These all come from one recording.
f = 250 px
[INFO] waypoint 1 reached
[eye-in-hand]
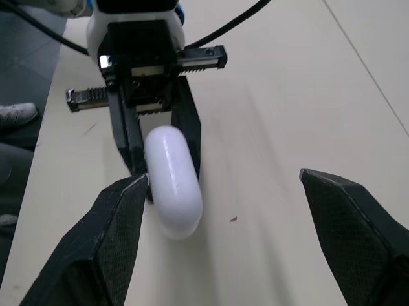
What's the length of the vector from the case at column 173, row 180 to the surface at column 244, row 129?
16.7cm

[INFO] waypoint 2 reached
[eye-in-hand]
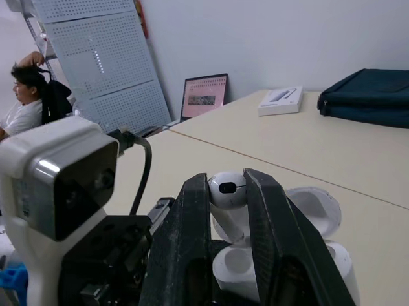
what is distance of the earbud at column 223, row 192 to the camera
9.4cm

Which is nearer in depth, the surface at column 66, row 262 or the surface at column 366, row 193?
The surface at column 66, row 262

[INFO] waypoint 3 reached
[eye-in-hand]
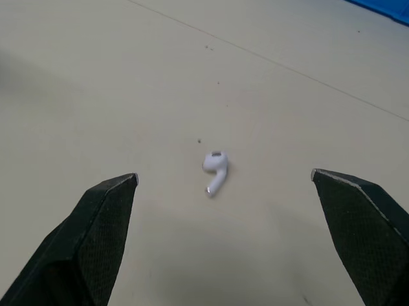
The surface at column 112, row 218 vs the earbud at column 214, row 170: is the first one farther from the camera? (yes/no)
No

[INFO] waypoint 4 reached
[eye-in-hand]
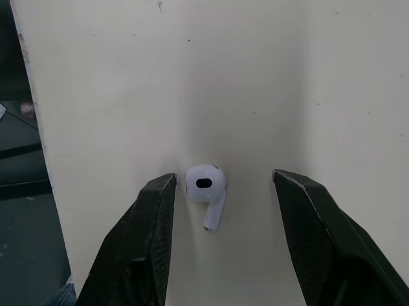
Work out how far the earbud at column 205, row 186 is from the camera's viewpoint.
10.3cm

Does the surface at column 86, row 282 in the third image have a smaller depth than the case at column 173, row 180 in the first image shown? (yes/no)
Yes

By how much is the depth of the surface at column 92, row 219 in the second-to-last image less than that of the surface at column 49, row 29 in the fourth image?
2.7cm

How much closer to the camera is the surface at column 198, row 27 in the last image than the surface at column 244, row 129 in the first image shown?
16.4cm

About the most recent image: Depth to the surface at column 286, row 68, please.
10.0cm

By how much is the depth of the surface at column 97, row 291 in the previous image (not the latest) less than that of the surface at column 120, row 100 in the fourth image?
3.4cm

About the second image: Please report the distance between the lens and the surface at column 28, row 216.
10.7cm

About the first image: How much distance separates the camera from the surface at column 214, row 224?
20.6cm

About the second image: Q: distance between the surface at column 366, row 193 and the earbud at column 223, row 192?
28.6cm

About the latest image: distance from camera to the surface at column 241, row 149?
10.6cm

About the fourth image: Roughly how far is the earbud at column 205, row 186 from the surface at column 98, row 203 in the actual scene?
4.7cm

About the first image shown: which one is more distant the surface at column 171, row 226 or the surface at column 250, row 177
The surface at column 250, row 177

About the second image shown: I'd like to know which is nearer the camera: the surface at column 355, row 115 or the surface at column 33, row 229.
The surface at column 33, row 229

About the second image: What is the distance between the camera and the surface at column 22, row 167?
9.7cm

